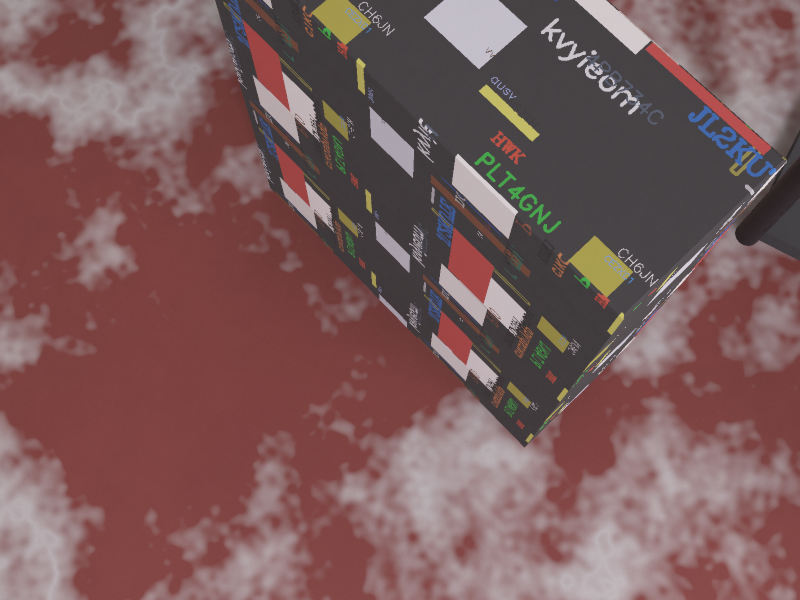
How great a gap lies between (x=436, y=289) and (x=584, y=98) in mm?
126

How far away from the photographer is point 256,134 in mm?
444

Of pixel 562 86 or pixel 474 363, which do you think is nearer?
pixel 562 86

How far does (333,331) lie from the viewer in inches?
19.14

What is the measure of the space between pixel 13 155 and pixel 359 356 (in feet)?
0.60

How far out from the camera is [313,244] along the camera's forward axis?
49.7 cm

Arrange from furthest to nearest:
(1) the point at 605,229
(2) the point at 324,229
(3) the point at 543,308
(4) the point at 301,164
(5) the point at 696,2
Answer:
1. (5) the point at 696,2
2. (2) the point at 324,229
3. (4) the point at 301,164
4. (3) the point at 543,308
5. (1) the point at 605,229

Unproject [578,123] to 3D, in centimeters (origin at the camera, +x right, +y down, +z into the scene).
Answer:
(4.5, -4.4, 28.0)

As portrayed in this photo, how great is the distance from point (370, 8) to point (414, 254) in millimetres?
112

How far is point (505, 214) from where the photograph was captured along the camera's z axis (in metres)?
0.28

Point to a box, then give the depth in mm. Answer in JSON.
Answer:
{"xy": [497, 174], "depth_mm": 276}

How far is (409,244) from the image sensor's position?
0.38 meters

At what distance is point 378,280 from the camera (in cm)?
46.1

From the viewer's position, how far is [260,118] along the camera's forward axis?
1.371 ft

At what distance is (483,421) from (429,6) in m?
0.23

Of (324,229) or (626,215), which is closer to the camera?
(626,215)

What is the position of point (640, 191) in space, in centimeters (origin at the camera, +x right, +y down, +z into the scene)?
(5.9, -2.7, 27.5)

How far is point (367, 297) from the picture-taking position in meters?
0.49
